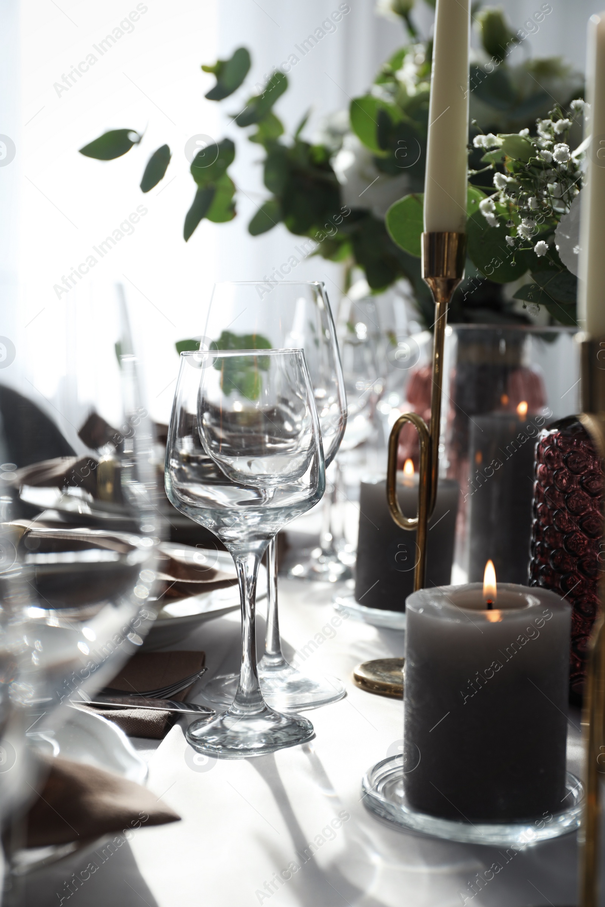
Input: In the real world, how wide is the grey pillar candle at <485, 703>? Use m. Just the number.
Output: 0.065
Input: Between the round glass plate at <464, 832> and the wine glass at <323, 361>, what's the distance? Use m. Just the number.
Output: 0.346
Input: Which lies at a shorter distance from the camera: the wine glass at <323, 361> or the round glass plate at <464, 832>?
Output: round glass plate
